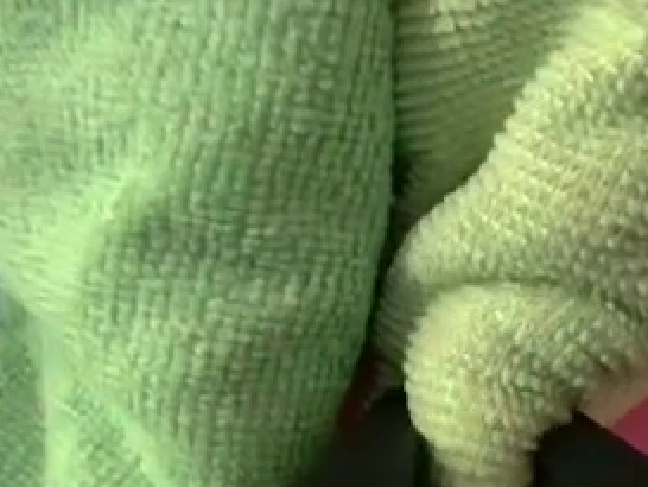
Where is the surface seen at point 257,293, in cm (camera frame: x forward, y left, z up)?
(8.5, 0.7, -0.6)

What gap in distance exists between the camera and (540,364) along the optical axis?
0.08m

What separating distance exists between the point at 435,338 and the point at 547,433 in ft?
0.06

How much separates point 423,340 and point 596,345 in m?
0.02

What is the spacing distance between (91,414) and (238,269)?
0.03 meters

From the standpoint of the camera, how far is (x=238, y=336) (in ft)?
0.28

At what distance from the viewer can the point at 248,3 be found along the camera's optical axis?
79 mm

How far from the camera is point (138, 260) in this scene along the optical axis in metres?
0.09

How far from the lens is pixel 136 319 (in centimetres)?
8.7

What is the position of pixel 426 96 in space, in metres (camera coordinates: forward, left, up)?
(0.087, -0.012, 0.016)

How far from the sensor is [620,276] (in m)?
0.08

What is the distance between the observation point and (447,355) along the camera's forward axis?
8.2 cm

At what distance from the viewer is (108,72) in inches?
3.36

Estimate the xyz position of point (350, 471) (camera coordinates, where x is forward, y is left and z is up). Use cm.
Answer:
(7.7, -0.3, -2.3)

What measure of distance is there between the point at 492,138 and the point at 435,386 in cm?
2.9

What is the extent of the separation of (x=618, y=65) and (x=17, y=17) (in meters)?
0.06

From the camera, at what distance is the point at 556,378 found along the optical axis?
0.256ft

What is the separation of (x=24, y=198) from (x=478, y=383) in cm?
5.7
